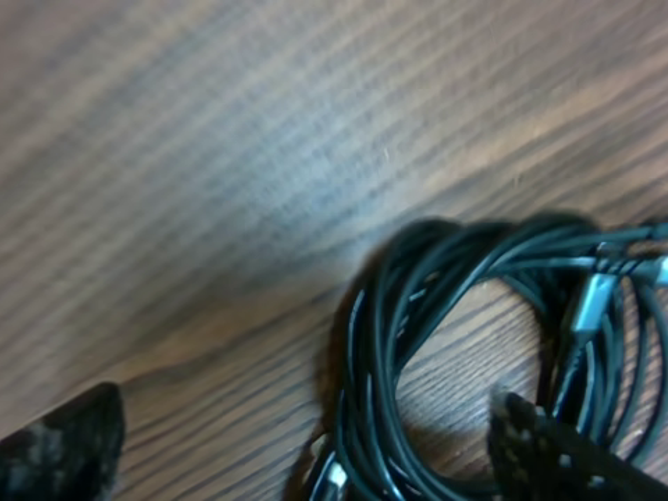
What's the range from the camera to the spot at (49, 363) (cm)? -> 14.1 centimetres
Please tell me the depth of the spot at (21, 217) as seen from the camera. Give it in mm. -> 141 millimetres
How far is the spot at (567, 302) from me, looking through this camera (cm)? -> 14.7 centimetres
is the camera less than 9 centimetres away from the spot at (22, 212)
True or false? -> false
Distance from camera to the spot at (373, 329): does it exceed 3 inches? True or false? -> true
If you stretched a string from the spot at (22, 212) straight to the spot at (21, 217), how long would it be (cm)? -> 0.2 centimetres
